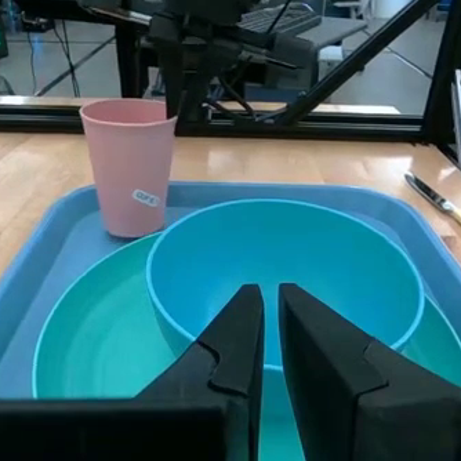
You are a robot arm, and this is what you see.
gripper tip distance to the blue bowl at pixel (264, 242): 192 millimeters
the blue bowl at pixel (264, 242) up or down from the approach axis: down
